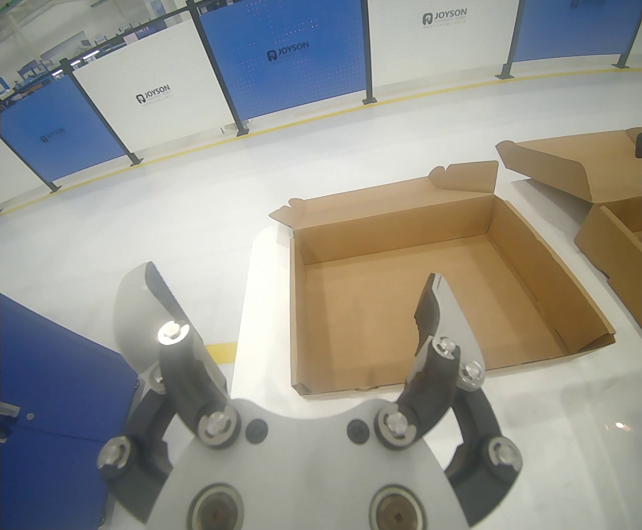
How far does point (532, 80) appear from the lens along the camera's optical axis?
2316mm

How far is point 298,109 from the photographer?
2824mm

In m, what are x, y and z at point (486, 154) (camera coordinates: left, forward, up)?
(-1.279, 1.689, 0.800)

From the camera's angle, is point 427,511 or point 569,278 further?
point 569,278

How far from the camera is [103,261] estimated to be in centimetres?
186.0

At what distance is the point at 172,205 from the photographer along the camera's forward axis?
2.169 m

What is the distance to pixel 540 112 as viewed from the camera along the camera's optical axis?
6.209ft

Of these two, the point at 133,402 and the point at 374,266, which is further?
the point at 133,402

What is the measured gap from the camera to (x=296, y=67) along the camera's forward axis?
2.408 meters

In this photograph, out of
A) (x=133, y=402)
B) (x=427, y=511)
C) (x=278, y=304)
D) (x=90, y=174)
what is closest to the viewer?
(x=427, y=511)

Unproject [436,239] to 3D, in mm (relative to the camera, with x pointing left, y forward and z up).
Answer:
(-204, 386, 41)

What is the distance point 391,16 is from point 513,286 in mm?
2971

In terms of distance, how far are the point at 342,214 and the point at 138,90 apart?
10.919 feet

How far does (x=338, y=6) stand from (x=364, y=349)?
297.6 centimetres

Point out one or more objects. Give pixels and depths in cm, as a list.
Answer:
- blue panel [55, 381]: 78.4 cm

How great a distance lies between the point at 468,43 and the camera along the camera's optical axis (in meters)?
2.226

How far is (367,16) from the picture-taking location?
6.803 feet

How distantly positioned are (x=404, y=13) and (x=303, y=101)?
1241mm
